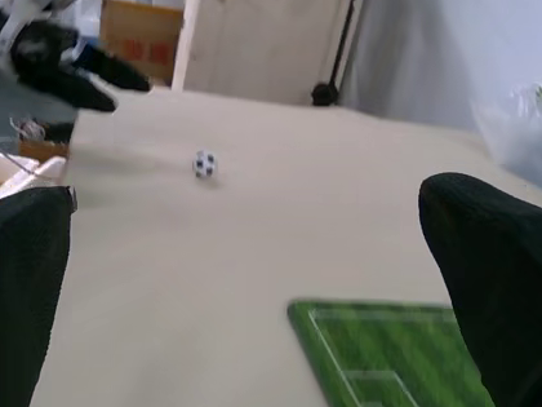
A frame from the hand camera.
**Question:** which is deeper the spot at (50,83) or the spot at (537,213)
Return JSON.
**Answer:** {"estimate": "spot at (50,83)"}

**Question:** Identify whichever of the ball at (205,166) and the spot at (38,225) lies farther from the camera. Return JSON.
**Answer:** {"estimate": "ball at (205,166)"}

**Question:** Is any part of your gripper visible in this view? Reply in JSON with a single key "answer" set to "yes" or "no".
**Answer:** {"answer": "yes"}

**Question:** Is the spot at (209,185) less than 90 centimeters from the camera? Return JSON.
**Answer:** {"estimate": true}

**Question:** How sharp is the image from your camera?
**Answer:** Somewhat blurry and low in detail.

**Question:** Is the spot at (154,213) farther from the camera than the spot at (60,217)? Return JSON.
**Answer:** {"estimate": true}

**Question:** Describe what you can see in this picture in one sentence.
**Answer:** A small black-and-white soccer ball sits on a pale tabletop near a green mat marked like a soccer field, with dark gripper fingers at both sides and a cardboard box in the background.

